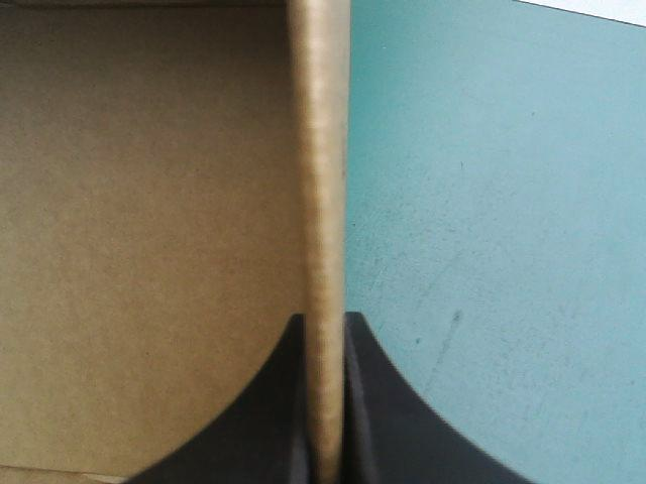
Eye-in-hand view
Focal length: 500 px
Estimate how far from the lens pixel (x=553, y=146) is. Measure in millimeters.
Around 468 millimeters
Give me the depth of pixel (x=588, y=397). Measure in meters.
Around 0.377 meters
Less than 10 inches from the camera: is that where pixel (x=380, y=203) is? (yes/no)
No
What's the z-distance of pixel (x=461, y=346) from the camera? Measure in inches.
Around 15.8 inches
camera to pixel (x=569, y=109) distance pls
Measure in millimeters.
Around 483 millimeters
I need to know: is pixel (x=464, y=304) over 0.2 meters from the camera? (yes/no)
Yes
